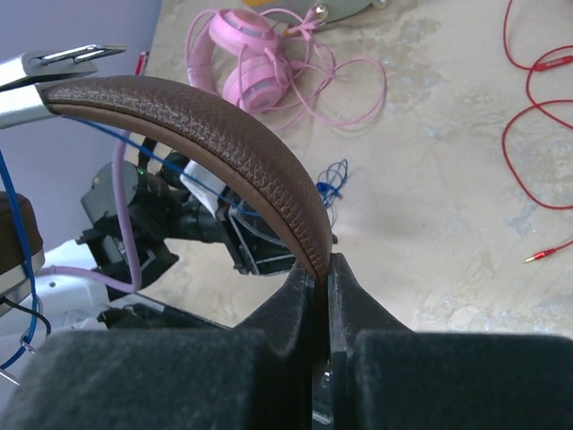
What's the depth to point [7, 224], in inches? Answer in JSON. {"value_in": 6.5}
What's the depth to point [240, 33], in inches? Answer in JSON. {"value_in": 22.4}
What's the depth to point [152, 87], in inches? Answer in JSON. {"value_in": 4.3}
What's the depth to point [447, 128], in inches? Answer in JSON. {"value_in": 20.5}
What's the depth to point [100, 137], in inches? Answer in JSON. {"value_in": 33.7}
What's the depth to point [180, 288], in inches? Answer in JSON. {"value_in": 28.5}
